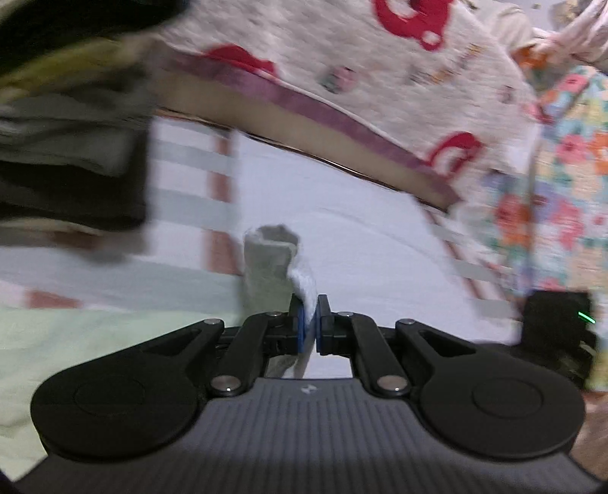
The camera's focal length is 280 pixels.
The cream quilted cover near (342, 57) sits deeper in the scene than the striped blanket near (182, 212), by 157 mm.
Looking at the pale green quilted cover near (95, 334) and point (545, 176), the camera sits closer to the pale green quilted cover near (95, 334).
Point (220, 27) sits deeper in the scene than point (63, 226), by 192 mm.
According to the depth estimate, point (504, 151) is 750 mm from the camera.
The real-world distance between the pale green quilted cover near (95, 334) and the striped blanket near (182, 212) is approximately 218 mm.
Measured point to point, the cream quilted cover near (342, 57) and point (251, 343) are 605 mm apart.
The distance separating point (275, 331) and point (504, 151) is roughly 985 mm.
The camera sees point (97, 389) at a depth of 47 mm.
